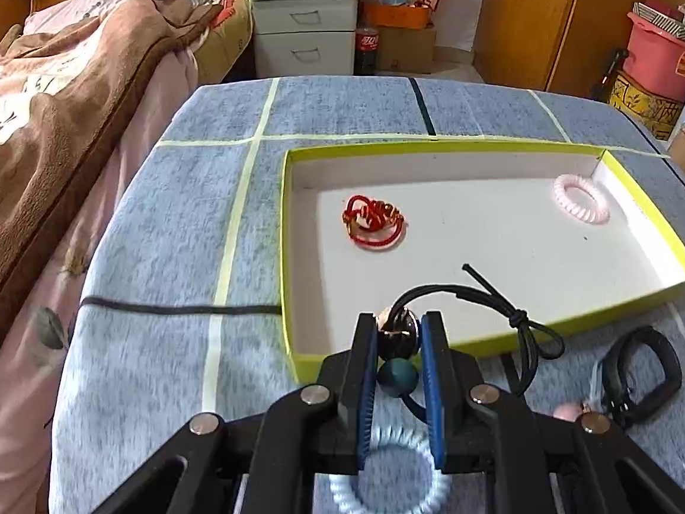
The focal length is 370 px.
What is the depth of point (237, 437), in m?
0.063
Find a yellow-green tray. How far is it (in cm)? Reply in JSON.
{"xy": [649, 210], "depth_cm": 24.9}
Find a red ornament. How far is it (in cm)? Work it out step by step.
Pixel: (374, 222)
Opposite edges: (341, 215), (404, 233)
Apparent span = sqrt((404 - 341)^2 + (233 - 215)^2) = 66 px
True span ≈ 4.1 cm
Depth = focal length * true span / apparent span = 370 * 4.1 / 66 = 23.0 cm
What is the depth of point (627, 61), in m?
0.908
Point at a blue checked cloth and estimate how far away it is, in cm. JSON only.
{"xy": [166, 237], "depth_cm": 21.0}
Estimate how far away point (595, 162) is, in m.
0.301
